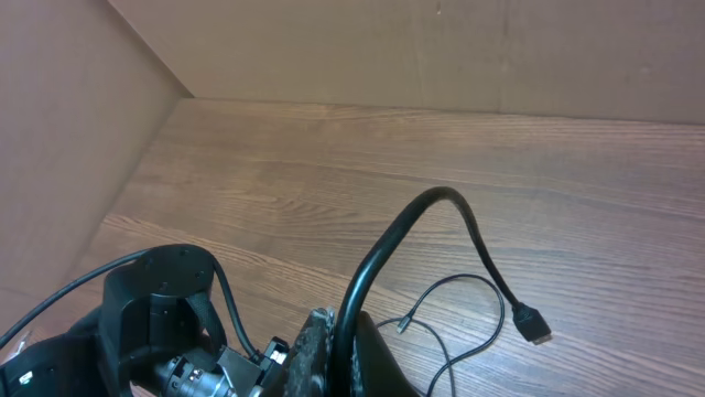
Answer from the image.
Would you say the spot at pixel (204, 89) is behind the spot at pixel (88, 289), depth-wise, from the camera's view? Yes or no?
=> yes
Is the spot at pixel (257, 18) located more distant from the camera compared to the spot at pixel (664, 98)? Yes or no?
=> yes
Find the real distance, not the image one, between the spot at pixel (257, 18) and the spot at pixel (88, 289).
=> 70.2 centimetres
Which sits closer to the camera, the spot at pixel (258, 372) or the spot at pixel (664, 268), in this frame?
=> the spot at pixel (258, 372)
